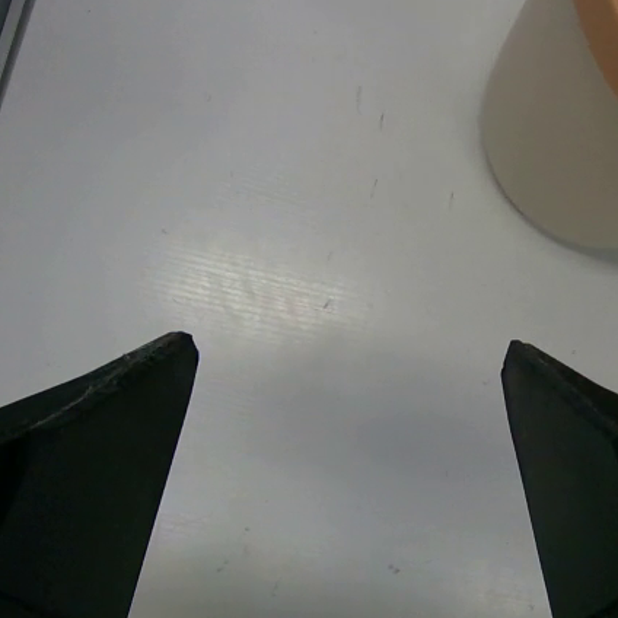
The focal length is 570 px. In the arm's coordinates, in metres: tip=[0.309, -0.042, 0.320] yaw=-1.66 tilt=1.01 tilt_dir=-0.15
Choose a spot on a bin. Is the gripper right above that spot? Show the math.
Bin: at (601, 153)
Going straight down, the gripper lands at: (324, 353)
Offset right in the picture ~ 0.135 m
Offset up in the picture ~ 0.101 m
Picture right, in the arm's axes = (cos(yaw), sin(yaw)) = (cos(-1.66), sin(-1.66)) = (-0.089, -0.996)
Picture up, in the arm's axes = (-sin(yaw), cos(yaw)) = (0.996, -0.089)
Move = offset right * picture right + offset up * picture up = 0.135 * (-0.089, -0.996) + 0.101 * (0.996, -0.089) = (0.089, -0.143) m
New position = tip + move = (0.309, -0.042) + (0.089, -0.143) = (0.398, -0.185) m
Length of the move = sqrt(0.089**2 + (-0.143)**2) = 0.168 m
Lined up (within 0.02 m)? 0.168 >= 0.02, so no
